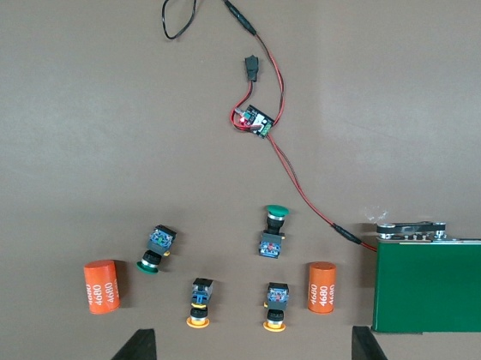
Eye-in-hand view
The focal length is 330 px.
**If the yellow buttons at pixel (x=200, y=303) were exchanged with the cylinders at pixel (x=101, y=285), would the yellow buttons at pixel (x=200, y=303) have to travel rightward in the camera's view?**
no

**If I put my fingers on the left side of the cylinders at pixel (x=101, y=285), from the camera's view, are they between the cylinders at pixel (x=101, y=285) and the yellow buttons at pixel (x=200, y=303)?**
no

